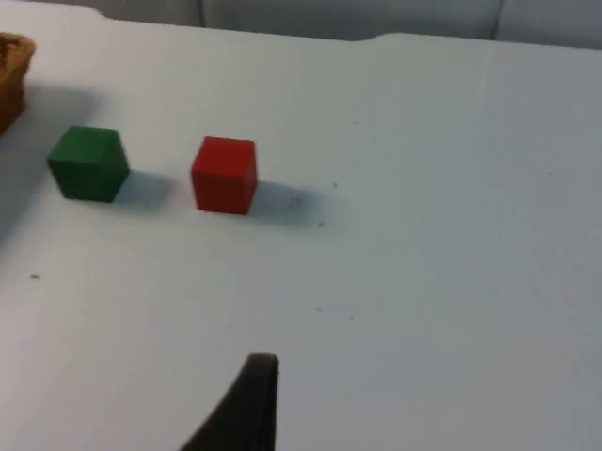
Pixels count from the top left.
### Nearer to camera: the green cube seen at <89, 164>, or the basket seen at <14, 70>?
The green cube

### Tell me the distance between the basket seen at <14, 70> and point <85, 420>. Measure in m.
Approx. 0.385 m

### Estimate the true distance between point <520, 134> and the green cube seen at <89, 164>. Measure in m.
Approx. 0.436 m

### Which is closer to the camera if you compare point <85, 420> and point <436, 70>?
Point <85, 420>

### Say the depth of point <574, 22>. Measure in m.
Approx. 0.749 m

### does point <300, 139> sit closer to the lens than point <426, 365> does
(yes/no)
No

